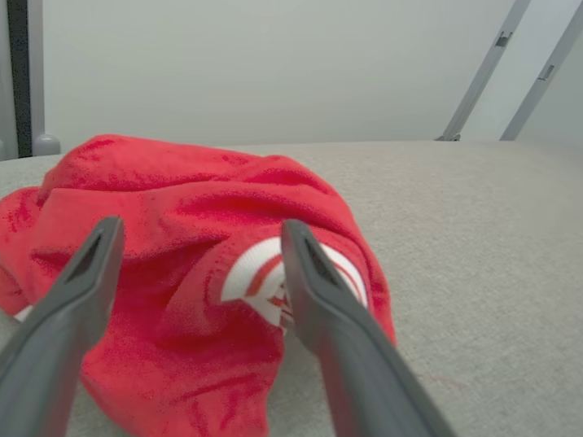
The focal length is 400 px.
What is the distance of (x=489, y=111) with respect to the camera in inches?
41.43

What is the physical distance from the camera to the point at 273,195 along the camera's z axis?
0.146m

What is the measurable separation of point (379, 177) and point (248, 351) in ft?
0.997

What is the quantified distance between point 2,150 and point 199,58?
0.334 meters

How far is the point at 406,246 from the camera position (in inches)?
12.93

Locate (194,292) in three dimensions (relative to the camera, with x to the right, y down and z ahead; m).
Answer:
(-0.034, 0.026, 0.135)

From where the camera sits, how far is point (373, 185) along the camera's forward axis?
407mm

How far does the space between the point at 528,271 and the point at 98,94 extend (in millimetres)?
563

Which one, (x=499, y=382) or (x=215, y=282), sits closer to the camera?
(x=215, y=282)

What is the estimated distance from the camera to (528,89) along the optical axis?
98.6cm

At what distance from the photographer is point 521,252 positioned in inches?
14.93

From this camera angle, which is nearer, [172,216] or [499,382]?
[172,216]

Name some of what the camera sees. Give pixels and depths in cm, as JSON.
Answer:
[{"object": "seat", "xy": [501, 286], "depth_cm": 32.7}]

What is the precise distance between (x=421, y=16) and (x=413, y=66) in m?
0.108

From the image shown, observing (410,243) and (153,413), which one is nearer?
(153,413)

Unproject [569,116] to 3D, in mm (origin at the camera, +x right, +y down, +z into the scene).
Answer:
(576, -215, 950)

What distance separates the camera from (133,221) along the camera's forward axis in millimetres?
149

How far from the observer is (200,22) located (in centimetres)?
58.5
